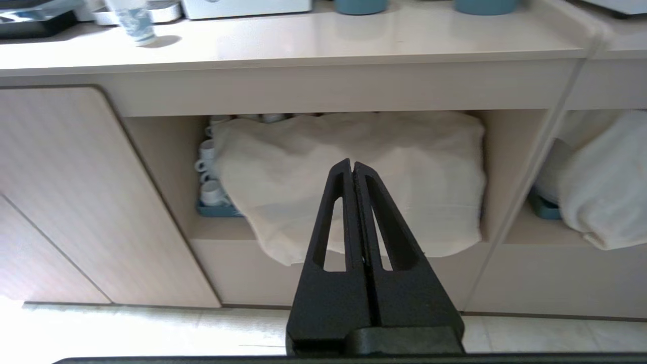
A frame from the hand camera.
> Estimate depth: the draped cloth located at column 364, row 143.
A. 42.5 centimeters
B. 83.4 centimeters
B
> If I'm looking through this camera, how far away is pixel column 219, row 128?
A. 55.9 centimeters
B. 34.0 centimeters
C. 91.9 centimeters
C
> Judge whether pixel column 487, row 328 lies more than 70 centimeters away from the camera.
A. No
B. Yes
B
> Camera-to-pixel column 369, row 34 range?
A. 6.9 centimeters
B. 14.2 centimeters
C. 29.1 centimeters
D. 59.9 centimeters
D
